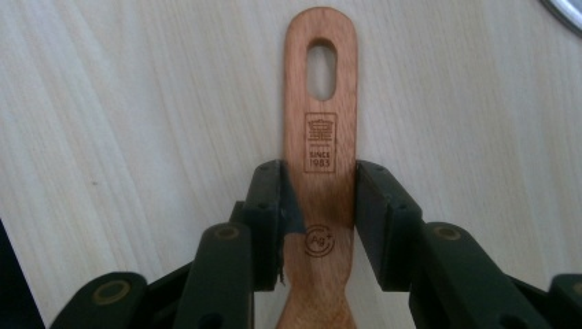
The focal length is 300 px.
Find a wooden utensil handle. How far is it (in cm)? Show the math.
Pixel: (320, 103)
Opposite edges: (287, 167), (354, 168)
Size in the image = √((354 − 287)² + (168 − 167)²) = 67 px
True size ≈ 2.1 cm
Depth = focal length × true size ÷ size in the image = 300 × 2.1 ÷ 67 = 9.4 cm
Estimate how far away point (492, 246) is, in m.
0.12
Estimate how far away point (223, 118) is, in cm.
11.3
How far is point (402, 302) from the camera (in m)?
0.12
